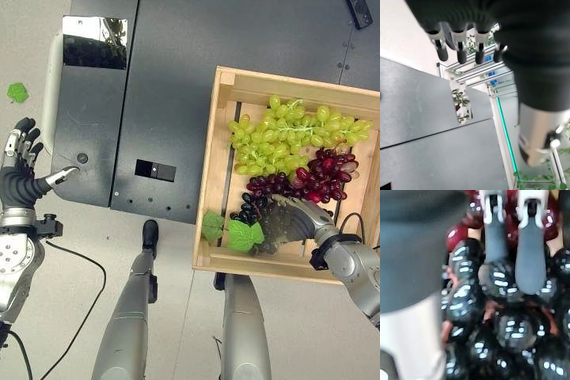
Estimate depth: point (408, 326).
Answer:
Roughly 6.6 cm
From the viewpoint of this shot, is point (434, 285) under 2.7 cm away?
Answer:
Nope
Along the viewing direction, how far away is point (449, 299)?
Answer:
Roughly 14.2 cm
Check whether the distance from the camera to point (416, 352) is below 5 cm.
Answer:
Nope
Please tell me the depth of point (529, 323) as seen from the camera.
Answer:
Roughly 11.7 cm
In the actual world, point (434, 285) is how far from point (529, 323)?
Answer:
Roughly 6.7 cm
Distance of point (437, 288) from the lens?
Answer:
Roughly 6.7 cm
